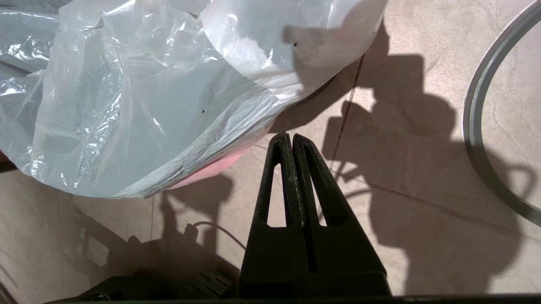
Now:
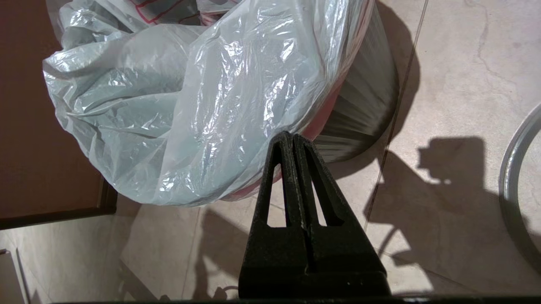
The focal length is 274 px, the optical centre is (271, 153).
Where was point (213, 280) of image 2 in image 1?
[182, 217]
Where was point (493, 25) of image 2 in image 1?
out of view
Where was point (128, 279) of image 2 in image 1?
[89, 226]
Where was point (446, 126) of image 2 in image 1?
[421, 45]
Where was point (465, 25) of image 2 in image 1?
out of view
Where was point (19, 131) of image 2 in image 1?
out of view
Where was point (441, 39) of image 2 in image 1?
out of view
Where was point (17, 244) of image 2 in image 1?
out of view
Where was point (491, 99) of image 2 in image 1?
[470, 13]
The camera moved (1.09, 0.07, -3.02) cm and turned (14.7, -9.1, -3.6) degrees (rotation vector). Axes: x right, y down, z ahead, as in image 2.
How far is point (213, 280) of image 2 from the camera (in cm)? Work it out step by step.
Same point in image 1: (182, 217)
Lens distortion: small
Without the rotation = (182, 217) rotated by (-14.7, 9.1, 3.6) degrees = (216, 288)
Shift in y = 288 - 280 = 8 px, too small to triangulate
Depth ≈ 50.7 cm
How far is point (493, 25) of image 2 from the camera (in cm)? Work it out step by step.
Same point in image 1: out of view, so can't triangulate
Depth ≈ 29.3 cm
